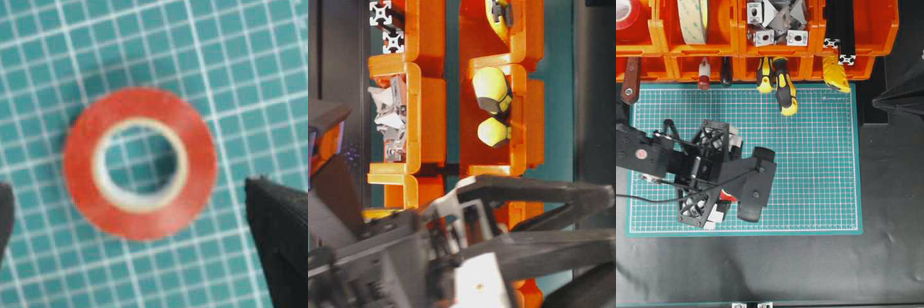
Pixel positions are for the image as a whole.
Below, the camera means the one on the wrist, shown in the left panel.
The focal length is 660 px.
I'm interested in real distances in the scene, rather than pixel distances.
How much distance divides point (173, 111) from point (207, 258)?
0.235 feet

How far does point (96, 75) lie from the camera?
0.282 m

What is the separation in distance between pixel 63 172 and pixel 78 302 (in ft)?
0.221

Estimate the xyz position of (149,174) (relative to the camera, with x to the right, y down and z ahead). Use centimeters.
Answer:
(-0.2, 0.9, 28.7)

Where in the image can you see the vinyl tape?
(140, 177)

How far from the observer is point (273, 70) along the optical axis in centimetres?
28.0

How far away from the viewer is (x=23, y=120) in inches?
11.28

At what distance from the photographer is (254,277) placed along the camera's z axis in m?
0.294

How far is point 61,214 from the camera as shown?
29.3 centimetres

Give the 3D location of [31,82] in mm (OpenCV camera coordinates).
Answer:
(-52, -31, 284)

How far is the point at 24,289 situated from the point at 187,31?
136 millimetres

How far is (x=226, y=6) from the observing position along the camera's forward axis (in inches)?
10.87

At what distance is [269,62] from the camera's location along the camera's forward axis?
279 millimetres

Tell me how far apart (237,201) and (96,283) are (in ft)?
0.241

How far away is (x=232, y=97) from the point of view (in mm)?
282

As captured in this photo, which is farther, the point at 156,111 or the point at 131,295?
the point at 131,295
